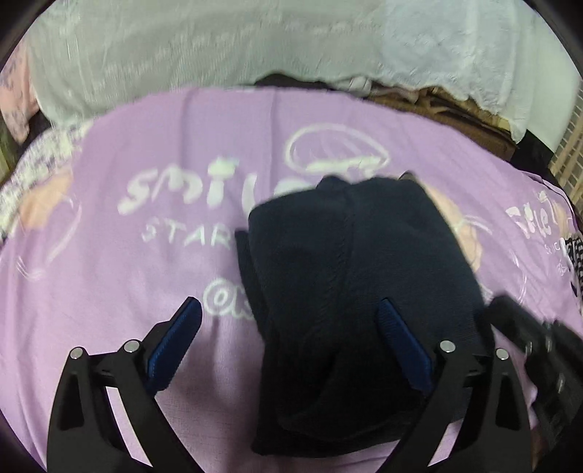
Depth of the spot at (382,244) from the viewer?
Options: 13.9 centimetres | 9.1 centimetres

13.9 centimetres

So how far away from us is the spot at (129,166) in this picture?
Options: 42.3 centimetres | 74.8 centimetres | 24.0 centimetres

24.0 centimetres

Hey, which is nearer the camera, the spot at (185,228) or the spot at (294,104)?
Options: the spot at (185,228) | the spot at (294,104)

the spot at (185,228)

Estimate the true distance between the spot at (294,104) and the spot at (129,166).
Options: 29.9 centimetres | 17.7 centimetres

29.9 centimetres

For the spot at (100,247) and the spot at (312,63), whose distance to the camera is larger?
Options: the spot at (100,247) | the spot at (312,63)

the spot at (312,63)

